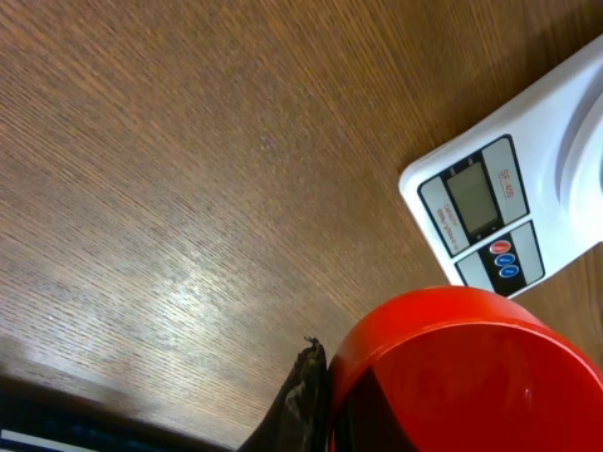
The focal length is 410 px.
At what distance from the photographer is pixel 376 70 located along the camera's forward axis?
186 millimetres

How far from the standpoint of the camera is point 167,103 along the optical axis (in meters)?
0.169

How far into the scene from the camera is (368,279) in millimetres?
261

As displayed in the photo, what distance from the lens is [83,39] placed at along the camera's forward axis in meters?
0.150

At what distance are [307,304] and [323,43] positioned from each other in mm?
152

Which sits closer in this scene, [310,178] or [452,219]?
[310,178]

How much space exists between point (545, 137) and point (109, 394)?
287mm

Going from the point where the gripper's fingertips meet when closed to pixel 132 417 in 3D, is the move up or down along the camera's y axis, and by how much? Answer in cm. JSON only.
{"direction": "down", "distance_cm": 8.7}

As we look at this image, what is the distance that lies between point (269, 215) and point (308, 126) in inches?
1.97

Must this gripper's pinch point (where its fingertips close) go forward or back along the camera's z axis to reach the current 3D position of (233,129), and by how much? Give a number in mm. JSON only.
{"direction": "forward", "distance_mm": 88}

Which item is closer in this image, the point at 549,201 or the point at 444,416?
the point at 444,416

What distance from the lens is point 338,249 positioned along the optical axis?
239 millimetres

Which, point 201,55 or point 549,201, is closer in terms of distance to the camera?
point 201,55

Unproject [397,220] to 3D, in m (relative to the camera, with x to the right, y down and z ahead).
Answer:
(0.058, -0.003, 0.240)

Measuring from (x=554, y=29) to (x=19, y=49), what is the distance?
23.7cm

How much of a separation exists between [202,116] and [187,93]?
1.1cm

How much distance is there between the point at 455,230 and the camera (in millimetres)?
236

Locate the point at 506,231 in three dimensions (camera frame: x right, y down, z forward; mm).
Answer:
(130, 4, 246)

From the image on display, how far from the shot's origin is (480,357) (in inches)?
3.66

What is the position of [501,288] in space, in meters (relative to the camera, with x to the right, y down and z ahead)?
(0.146, 0.045, 0.283)

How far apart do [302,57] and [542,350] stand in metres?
0.143

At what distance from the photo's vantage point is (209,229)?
0.207m

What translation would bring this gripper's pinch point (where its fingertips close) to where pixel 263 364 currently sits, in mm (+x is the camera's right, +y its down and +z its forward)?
(-33, 59, 182)

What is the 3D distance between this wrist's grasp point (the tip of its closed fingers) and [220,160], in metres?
0.122

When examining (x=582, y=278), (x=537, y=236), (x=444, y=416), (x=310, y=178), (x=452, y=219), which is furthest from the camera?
(x=582, y=278)

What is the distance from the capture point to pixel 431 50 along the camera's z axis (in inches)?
7.39

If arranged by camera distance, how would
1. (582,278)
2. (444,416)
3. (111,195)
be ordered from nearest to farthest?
(444,416) → (111,195) → (582,278)
